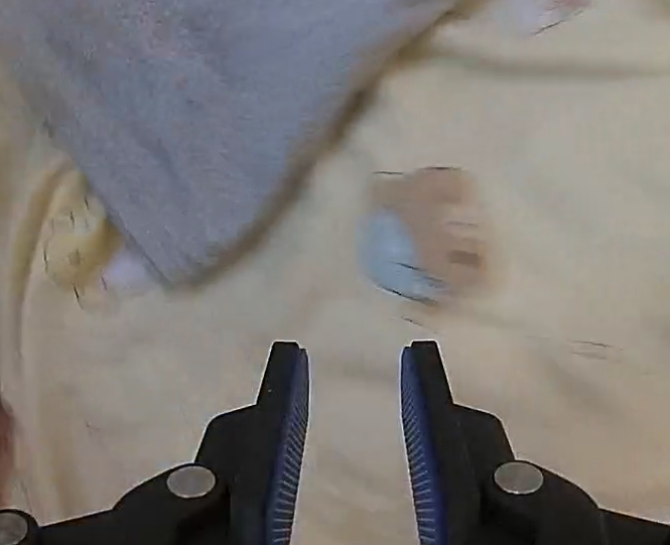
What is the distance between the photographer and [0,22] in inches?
9.44

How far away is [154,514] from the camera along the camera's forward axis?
70mm

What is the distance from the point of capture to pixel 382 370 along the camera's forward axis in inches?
8.18

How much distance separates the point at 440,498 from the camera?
77 mm

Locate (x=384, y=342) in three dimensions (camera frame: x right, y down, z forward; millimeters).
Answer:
(17, 24, 209)

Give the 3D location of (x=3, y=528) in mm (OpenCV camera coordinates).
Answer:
(-40, 32, 63)

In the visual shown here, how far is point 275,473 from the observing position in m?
0.081

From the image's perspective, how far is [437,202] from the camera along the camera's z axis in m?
0.207

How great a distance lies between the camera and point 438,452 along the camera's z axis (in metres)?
0.085

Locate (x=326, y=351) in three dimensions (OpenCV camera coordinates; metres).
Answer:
(-0.003, 0.027, 0.213)

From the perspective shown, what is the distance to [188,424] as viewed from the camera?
0.221 meters

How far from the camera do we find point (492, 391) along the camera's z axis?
20.0 centimetres
